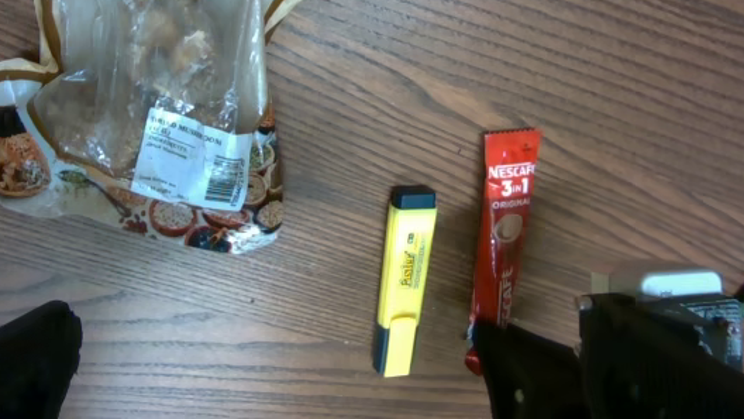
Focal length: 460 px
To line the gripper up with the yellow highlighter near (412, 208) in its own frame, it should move 4.8 cm right and 5.2 cm down.
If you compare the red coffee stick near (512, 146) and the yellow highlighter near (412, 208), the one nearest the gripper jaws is the yellow highlighter.
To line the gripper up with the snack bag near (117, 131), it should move 8.2 cm left and 0.3 cm up.
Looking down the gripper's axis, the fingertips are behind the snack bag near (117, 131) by 10.2 cm.
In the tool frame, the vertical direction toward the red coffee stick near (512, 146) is down.
